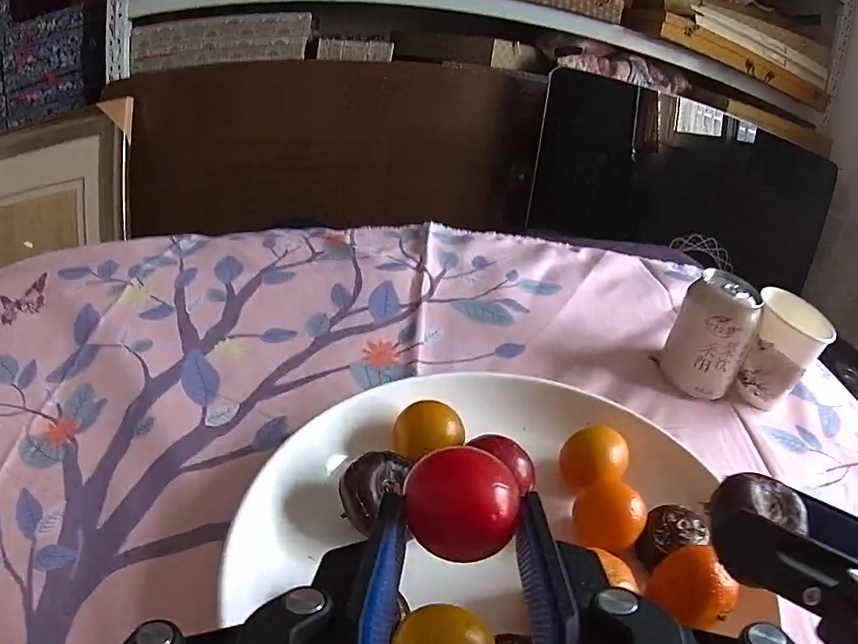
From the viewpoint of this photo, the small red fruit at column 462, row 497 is 108 millimetres away.
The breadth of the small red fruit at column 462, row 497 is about 26 millimetres.
